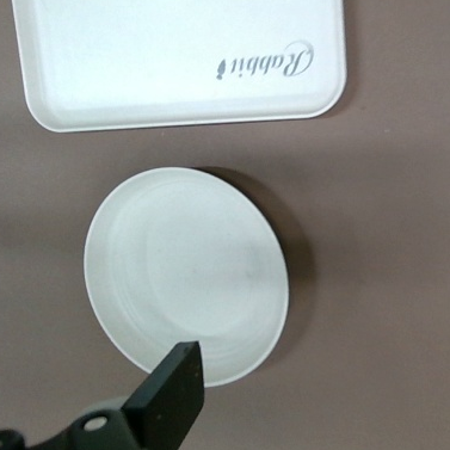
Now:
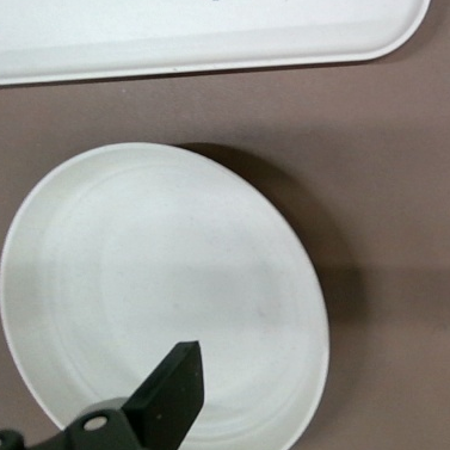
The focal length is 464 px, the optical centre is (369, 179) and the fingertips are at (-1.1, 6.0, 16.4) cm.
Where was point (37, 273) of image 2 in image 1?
[106, 252]
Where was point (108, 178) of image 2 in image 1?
[152, 189]
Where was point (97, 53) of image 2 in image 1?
[146, 110]
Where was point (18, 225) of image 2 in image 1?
[95, 221]
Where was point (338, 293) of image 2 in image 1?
[297, 261]
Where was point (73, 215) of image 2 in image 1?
[129, 213]
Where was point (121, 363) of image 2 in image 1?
[159, 310]
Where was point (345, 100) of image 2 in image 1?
[299, 140]
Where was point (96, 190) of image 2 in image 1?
[144, 197]
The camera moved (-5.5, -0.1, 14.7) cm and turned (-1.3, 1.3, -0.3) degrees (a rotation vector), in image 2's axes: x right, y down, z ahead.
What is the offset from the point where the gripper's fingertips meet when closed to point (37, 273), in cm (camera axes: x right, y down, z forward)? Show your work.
Same point in image 1: (106, 252)
Lens distortion: small
Without the rotation = (106, 252) rotated by (1.3, -1.3, 0.3) degrees = (92, 241)
Shift in x = 92 − 37 = 55 px
Pixels from centre = 92 − 369 = -277 px
Depth = (focal length × move right − pixels from centre × move ahead) / shift = (464 × (-5.5) − (-277) × 14.7) / 55 = (-2552 − (-4071.9)) / 55 = 1519.9 / 55 = 27.6 cm
Right of the camera ≈ -20.0 cm
Down from the camera ≈ 5.7 cm
From the fingertips = (right, down, depth) − fingertips = (-20.0, 5.7, 27.6) − (-1.1, 6.0, 16.4) = (-18.9, -0.3, 11.2) cm
Between the fingers? no
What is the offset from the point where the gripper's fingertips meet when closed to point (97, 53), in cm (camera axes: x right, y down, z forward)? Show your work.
Same point in image 1: (146, 110)
Lens distortion: small
Without the rotation = (146, 110) rotated by (1.3, -1.3, 0.3) degrees = (132, 97)
Shift in y = 97 − 53 = 44 px
Pixels from centre = 97 − 179 = -82 px
Depth = (focal length × move down − pixels from centre × move ahead) / shift = (464 × (-0.1) − (-82) × 14.7) / 44 = (-46.4 − (-1205.4)) / 44 = 1159 / 44 = 26.3 cm
Right of the camera ≈ -15.6 cm
Down from the camera ≈ -7.3 cm
From the fingertips = (right, down, depth) − fingertips = (-15.6, -7.3, 26.3) − (-1.1, 6.0, 16.4) = (-14.5, -13.3, 9.9) cm
Between the fingers? no
